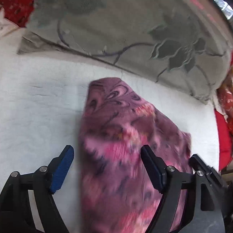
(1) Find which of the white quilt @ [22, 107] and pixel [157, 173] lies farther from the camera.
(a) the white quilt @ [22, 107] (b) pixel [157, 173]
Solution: a
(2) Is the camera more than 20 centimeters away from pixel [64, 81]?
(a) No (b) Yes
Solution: a
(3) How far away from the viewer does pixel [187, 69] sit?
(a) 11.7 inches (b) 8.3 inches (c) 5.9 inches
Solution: b
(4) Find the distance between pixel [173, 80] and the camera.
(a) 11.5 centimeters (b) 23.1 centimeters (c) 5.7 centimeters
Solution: b
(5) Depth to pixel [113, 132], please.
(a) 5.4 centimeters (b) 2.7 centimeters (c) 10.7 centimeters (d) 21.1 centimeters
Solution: c
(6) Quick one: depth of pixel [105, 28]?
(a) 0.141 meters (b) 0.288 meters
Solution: a
